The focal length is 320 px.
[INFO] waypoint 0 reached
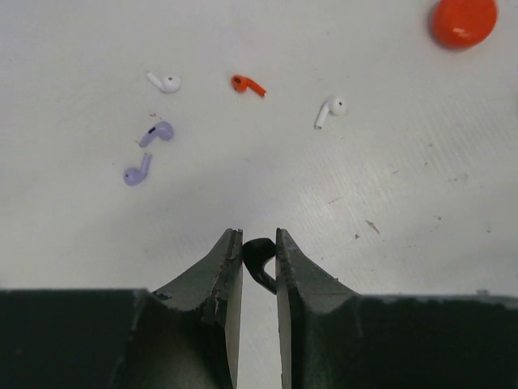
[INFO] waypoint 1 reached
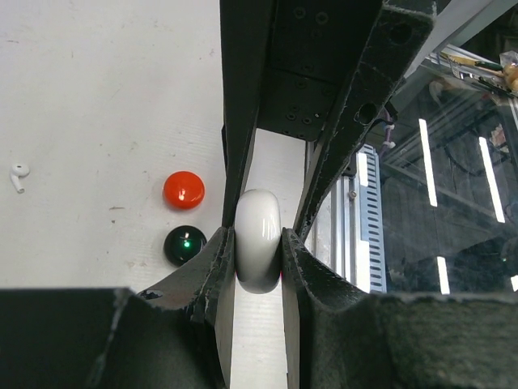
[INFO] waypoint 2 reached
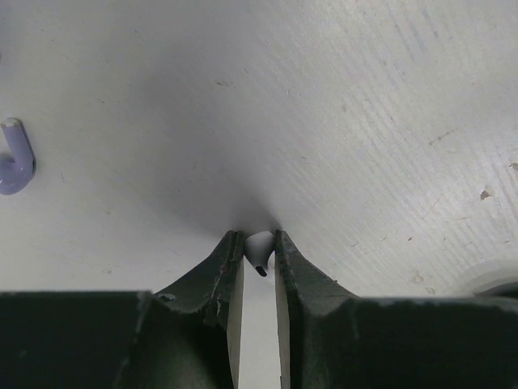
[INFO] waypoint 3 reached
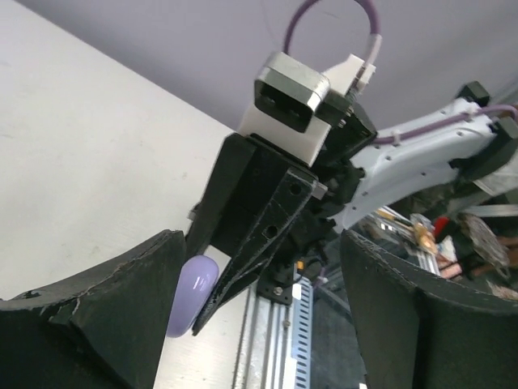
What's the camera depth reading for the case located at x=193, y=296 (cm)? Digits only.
17
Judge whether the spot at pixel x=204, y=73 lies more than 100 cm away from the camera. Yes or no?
no
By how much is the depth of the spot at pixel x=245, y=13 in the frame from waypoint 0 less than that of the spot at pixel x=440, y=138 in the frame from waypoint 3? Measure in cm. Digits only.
9
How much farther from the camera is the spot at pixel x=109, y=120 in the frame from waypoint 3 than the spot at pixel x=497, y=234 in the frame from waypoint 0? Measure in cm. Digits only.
29
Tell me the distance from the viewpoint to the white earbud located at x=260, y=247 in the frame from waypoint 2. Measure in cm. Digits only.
15
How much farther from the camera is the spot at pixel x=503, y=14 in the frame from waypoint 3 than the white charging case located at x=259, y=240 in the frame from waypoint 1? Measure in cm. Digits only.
41
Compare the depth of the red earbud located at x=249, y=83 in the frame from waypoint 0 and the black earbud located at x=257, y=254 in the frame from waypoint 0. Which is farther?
red earbud
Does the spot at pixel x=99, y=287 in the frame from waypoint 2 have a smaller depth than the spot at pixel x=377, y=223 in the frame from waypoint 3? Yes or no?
yes
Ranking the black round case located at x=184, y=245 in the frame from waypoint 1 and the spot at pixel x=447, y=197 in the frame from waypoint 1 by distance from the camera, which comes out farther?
spot at pixel x=447, y=197 in the frame from waypoint 1
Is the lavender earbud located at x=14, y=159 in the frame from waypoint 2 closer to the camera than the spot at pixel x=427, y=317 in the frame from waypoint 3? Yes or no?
no
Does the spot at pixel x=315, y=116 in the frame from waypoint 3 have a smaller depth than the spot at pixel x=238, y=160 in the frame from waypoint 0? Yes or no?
yes
